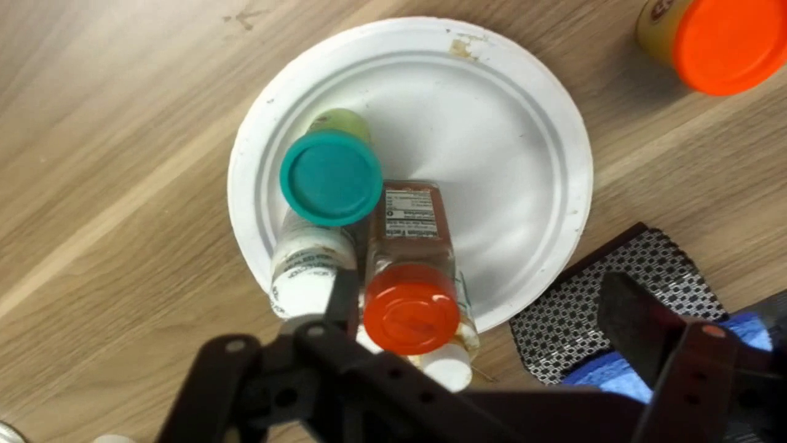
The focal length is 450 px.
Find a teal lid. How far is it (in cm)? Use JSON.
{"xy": [332, 179], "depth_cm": 22.5}
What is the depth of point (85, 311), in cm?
33.4
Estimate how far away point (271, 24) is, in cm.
23.7
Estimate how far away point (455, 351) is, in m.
0.221
